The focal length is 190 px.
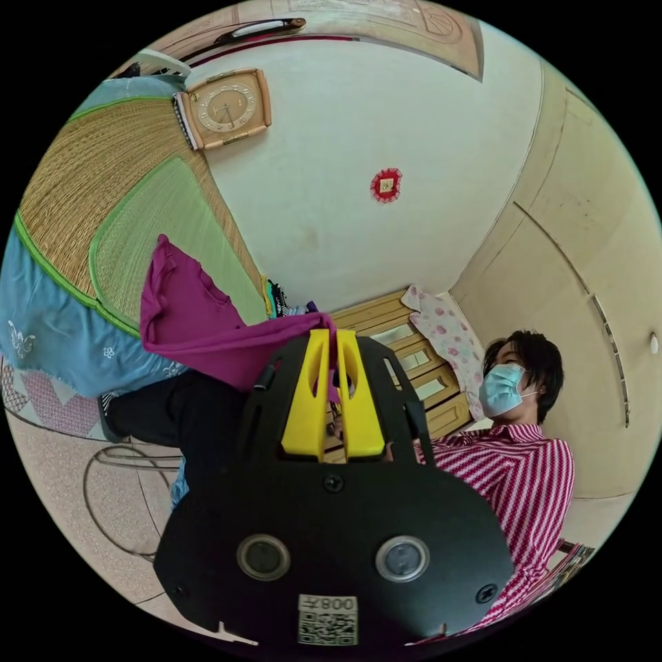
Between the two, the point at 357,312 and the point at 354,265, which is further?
the point at 357,312

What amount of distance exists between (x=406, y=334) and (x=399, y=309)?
37.6 centimetres

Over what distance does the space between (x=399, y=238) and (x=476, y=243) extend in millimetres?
1581

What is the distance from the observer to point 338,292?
231.9 cm

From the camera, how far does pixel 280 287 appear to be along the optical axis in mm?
1659

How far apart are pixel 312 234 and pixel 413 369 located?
1.900 meters

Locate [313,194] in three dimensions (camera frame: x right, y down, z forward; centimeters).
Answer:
(-14.2, -100.5, 115.0)

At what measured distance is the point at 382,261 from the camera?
2.066 meters

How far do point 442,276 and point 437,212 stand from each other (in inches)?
58.42

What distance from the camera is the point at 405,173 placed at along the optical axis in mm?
1130

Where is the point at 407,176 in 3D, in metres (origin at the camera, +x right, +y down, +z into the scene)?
(0.588, -1.282, 1.159)

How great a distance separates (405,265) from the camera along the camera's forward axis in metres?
2.259

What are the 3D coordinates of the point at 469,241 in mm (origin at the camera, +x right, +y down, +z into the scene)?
(1933, -1356, 2155)

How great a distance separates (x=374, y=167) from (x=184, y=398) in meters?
1.648

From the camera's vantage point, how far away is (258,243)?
1362mm

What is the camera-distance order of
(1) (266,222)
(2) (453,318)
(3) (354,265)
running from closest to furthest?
(1) (266,222), (3) (354,265), (2) (453,318)

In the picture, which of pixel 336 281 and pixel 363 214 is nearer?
pixel 363 214

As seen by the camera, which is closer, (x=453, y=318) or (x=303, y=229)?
(x=303, y=229)

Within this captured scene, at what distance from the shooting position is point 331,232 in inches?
59.47

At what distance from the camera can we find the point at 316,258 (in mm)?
1730

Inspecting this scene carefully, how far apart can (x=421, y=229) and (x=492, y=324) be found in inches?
82.75

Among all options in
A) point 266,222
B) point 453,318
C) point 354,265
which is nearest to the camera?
point 266,222

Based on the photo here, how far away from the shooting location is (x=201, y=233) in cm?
61.9
